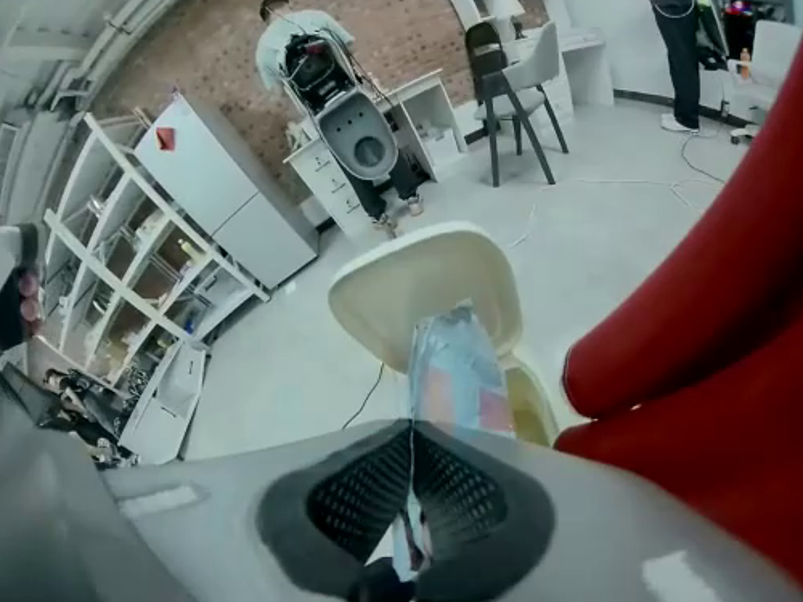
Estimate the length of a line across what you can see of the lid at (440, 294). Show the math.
Real size ≈ 17.9 cm
Edge pixels: (334, 314), (515, 281)
Size in the image = √((515 - 334)² + (314 - 281)²) = 184 px
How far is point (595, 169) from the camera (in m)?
1.06
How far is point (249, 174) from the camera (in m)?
1.36
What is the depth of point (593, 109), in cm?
150.6
